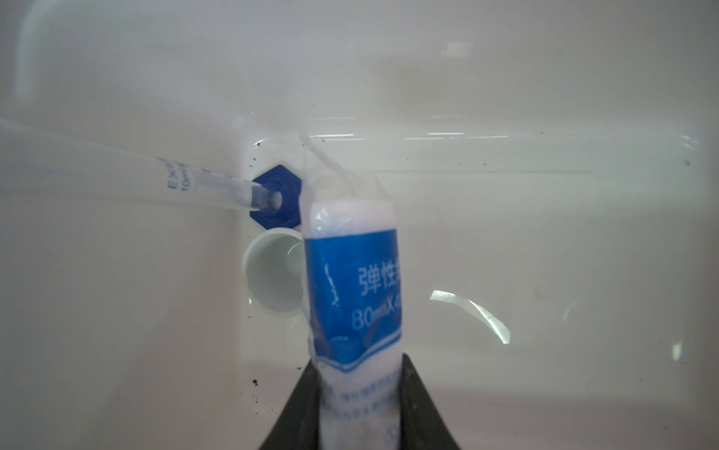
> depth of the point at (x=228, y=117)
roughly 0.149 metres
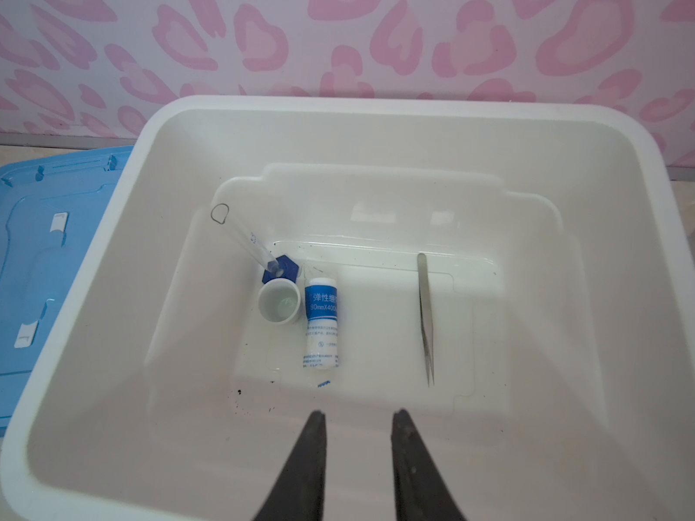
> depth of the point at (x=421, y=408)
roughly 0.280 metres
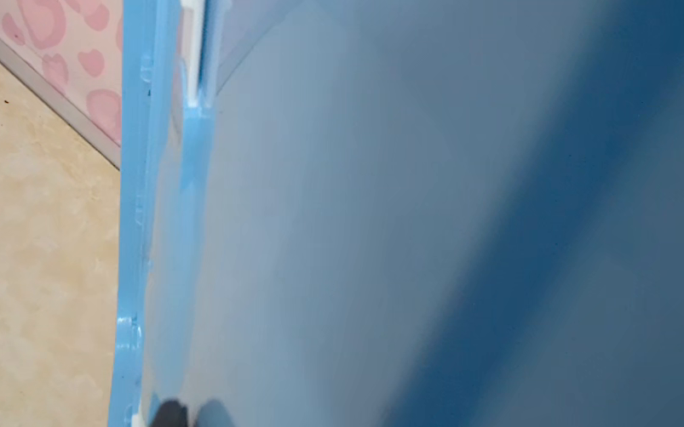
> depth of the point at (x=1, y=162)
roughly 0.515 metres
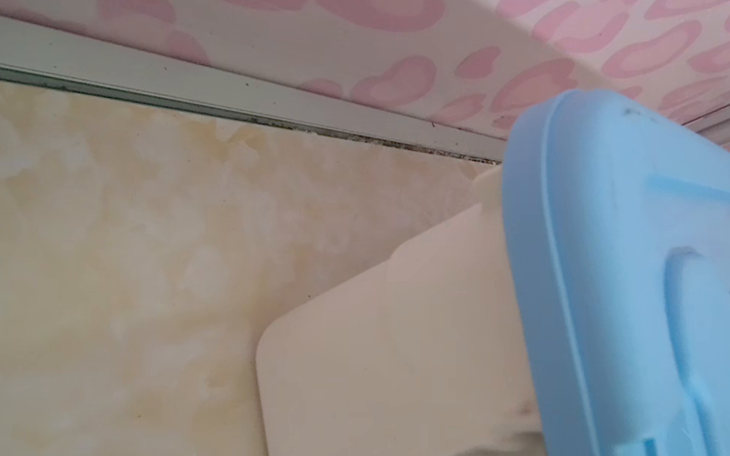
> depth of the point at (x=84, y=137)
roughly 0.221 metres
